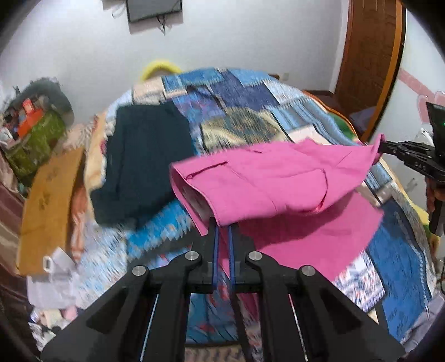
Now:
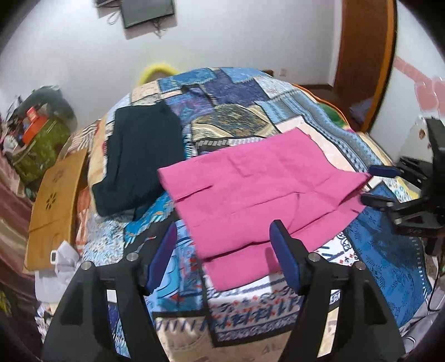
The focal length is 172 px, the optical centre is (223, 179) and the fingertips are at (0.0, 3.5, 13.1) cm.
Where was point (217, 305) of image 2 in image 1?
[253, 332]
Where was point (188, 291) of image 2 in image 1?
[218, 320]
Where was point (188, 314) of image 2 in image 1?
[221, 344]
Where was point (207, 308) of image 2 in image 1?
[244, 336]
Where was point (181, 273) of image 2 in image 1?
[208, 301]
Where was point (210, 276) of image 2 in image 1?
[246, 305]
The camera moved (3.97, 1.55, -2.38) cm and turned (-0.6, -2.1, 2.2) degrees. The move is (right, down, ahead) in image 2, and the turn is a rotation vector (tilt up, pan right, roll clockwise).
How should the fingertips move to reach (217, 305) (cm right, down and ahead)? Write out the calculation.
In image 1: (253, 332)
Lens distortion: too large to triangulate
Depth ≈ 12.3 cm
Right of the camera ≈ -0.5 cm
Down from the camera ≈ 11.3 cm
Offset = (right, down, depth) - fingertips = (-0.5, 11.3, 12.3) - (0.0, 3.5, 13.1) = (-0.5, 7.8, -0.8) cm
Between the fingers? no
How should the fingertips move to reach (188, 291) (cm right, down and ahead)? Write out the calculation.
In image 1: (218, 320)
Lens distortion: too large to triangulate
Depth ≈ 14.1 cm
Right of the camera ≈ -3.5 cm
Down from the camera ≈ 11.1 cm
Offset = (right, down, depth) - fingertips = (-3.5, 11.1, 14.1) - (0.0, 3.5, 13.1) = (-3.5, 7.6, 1.0) cm
Between the fingers? no
